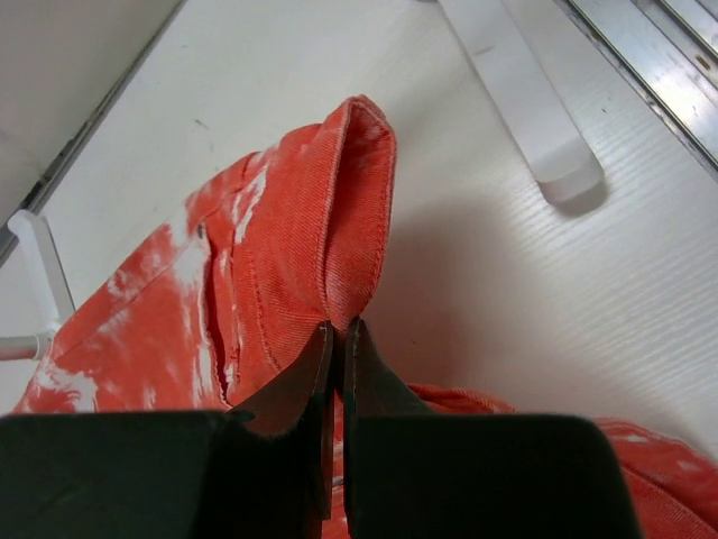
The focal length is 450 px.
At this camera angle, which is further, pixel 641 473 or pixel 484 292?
pixel 484 292

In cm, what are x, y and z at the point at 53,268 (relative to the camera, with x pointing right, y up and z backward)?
(-36.2, 0.4, -51.6)

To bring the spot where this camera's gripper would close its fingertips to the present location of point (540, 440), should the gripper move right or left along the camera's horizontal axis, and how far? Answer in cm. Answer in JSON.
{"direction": "right", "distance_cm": 1.8}

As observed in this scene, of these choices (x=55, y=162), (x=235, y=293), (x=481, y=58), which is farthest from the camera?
(x=55, y=162)

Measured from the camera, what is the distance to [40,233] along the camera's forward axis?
53.2 centimetres

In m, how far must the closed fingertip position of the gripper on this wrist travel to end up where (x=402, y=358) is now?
0.14

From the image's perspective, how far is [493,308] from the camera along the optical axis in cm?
25.6

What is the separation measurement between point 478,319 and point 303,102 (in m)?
0.21

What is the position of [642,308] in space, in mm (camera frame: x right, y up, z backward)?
(140, -18, -218)

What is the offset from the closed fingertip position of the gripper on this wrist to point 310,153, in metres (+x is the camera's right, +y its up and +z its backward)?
(-0.013, 0.062, -0.009)

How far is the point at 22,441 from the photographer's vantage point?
32mm

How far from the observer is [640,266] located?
0.22 metres

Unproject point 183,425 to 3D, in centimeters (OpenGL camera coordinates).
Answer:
(-1.3, -1.1, -3.3)

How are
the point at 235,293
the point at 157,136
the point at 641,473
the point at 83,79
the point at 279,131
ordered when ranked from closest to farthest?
the point at 235,293
the point at 641,473
the point at 279,131
the point at 157,136
the point at 83,79

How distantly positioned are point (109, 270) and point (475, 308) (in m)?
0.39

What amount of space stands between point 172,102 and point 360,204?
14.33 inches

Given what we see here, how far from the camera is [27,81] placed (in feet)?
1.53

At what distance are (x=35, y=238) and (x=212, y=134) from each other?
0.30m

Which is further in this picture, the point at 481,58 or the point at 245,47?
the point at 245,47

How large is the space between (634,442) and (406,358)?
12.9 centimetres

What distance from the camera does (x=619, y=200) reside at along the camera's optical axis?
0.739 ft

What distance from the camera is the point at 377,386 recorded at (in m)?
0.09

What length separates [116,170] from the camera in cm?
46.9

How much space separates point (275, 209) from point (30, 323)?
22.13 inches

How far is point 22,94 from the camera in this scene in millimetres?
477

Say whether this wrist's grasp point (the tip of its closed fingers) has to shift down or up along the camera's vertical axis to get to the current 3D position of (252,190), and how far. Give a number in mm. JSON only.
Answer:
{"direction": "up", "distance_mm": 54}
